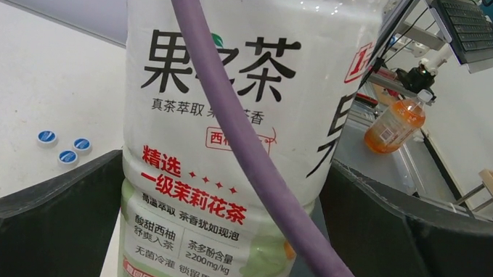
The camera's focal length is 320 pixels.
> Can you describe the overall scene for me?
A bottle with a white label and Chinese writing fills the middle of the view, between the dark fingers of a gripper, with a purple cable or strap crossing in front. A white surface with a few small blue and white round objects is on the left. On the right there is a container of orange liquid, along with a keyboard and other equipment.
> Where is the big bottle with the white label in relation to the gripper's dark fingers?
The bottle is between the gripper's two dark fingers.
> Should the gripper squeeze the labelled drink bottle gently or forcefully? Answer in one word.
Gently
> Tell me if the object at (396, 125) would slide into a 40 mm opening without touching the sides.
No
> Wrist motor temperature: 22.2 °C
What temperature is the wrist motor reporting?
22.2 °C
